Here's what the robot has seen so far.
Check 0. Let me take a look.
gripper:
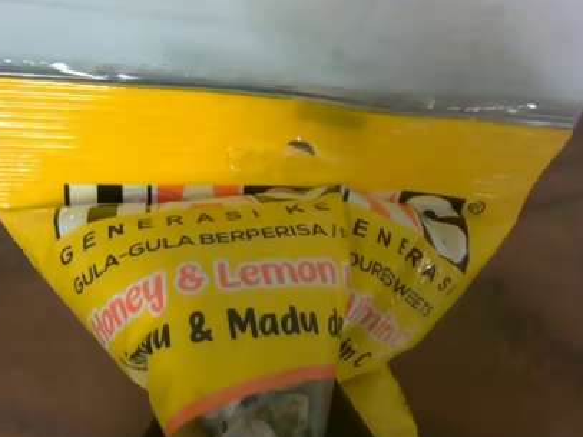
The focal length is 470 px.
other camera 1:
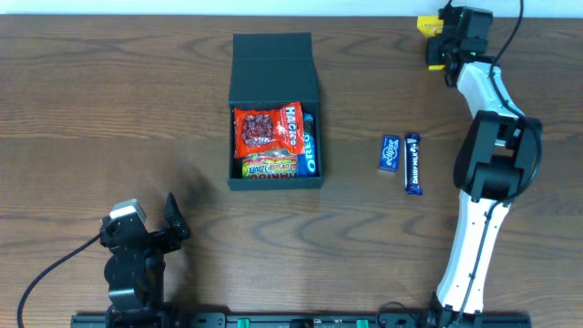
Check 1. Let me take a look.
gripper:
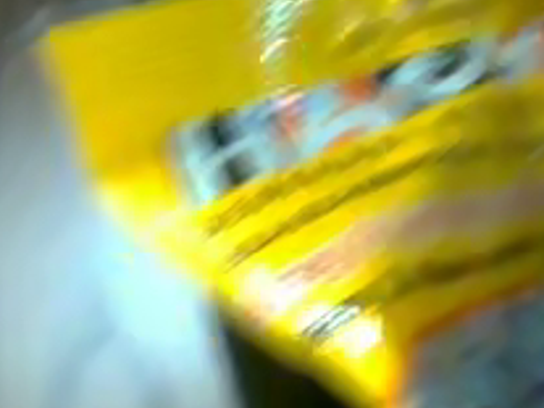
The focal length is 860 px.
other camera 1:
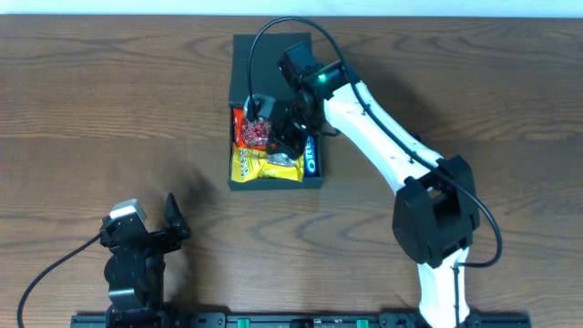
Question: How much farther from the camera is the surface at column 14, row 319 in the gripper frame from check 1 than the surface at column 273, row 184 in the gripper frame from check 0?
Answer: 18.4 centimeters

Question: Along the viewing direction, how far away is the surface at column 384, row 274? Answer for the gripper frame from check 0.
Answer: roughly 9.3 centimeters

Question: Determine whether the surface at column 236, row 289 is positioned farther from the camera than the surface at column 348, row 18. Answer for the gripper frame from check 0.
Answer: no

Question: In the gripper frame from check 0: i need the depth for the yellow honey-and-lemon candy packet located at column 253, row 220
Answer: roughly 8.3 centimeters

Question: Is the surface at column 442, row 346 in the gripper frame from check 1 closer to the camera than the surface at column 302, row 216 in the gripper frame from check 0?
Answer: no

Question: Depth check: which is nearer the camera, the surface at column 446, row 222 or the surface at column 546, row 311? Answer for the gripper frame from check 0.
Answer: the surface at column 446, row 222

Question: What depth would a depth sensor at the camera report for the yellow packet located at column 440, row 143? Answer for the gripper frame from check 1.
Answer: roughly 14.3 centimeters

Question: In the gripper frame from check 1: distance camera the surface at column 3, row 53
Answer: roughly 28.2 centimeters

